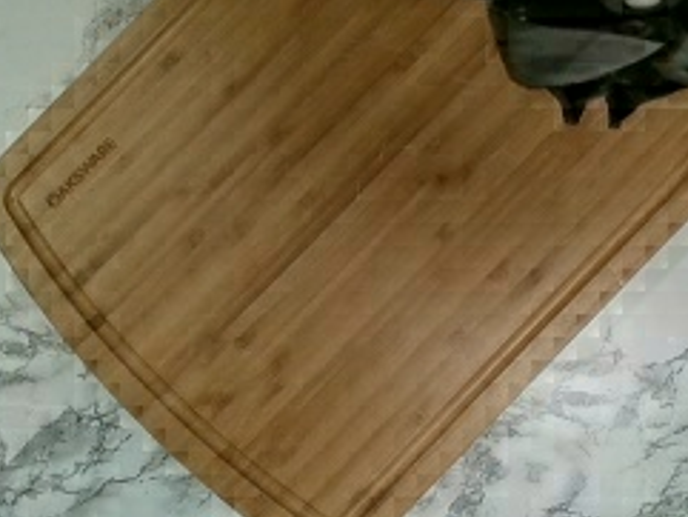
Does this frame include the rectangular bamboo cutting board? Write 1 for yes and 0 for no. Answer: 1
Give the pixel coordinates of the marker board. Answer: This photo doesn't show any marker board.
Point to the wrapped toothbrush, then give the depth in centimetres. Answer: I can't answer that: there isn't a wrapped toothbrush in the photo.
